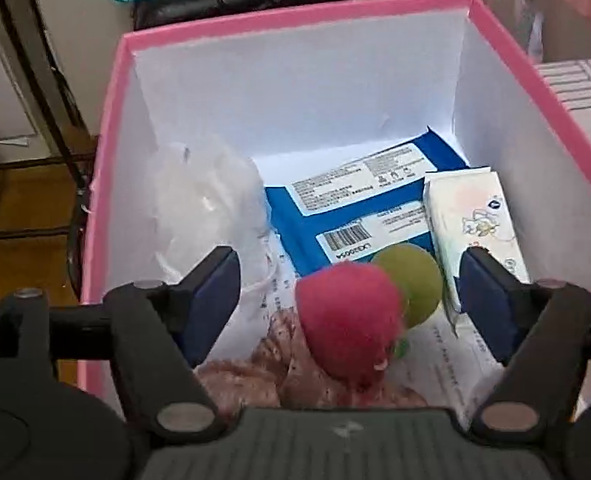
nearer to lens (the spot at pixel (572, 229) / the spot at pixel (155, 368)): spot at pixel (155, 368)
depth to the spot at pixel (227, 91) (centimeters): 31.1
depth to the spot at pixel (284, 356) (centimeters): 23.7
camera range to the spot at pixel (186, 247) (centimeters): 27.3
